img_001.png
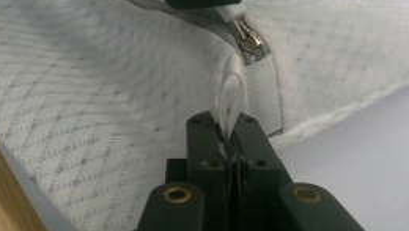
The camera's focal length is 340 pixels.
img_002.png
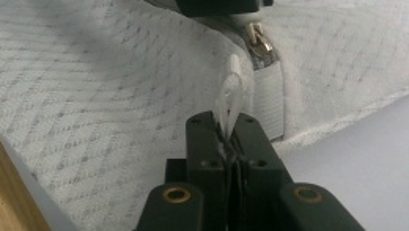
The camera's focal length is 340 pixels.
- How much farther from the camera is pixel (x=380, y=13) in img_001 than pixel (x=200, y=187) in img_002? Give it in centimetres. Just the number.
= 13.5
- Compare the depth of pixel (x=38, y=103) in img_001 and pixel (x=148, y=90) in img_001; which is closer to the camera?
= pixel (x=38, y=103) in img_001
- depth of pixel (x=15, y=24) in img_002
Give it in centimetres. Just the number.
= 14.7
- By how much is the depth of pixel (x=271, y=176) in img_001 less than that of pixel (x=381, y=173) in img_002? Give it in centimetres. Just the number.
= 9.3
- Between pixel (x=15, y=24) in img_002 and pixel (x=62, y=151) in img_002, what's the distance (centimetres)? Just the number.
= 7.5
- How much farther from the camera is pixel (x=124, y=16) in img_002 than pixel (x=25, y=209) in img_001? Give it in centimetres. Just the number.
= 4.1
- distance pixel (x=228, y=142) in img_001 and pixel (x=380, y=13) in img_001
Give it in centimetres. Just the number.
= 17.1
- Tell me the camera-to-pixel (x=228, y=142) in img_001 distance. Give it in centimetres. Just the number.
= 9.2
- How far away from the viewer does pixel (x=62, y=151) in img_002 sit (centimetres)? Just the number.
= 10.8
